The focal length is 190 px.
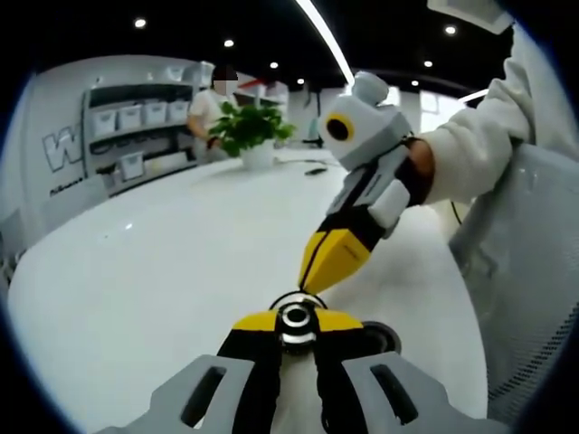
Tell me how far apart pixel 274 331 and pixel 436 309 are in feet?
0.486

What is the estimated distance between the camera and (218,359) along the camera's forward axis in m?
0.054

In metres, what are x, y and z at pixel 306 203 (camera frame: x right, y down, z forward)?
(0.024, -0.036, 0.378)

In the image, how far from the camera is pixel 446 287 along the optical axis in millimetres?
146

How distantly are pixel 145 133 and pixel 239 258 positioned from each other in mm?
2420

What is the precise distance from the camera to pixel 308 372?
0.314 ft

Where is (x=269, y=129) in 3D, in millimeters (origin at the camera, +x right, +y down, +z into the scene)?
(-96, -359, 684)

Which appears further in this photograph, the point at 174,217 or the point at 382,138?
the point at 174,217

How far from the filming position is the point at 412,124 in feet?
12.048

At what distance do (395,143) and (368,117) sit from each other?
0.034 m

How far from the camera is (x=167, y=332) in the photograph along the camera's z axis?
11.5 centimetres

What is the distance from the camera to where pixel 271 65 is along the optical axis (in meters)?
3.047

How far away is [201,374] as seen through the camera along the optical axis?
0.045 m

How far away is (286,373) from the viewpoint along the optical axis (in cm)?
9.6

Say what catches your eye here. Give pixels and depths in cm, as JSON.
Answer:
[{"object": "wheel", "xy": [298, 315], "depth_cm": 11.8}]

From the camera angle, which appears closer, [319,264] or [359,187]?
[319,264]

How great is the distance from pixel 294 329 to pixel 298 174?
0.580 meters

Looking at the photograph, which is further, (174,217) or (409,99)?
(409,99)
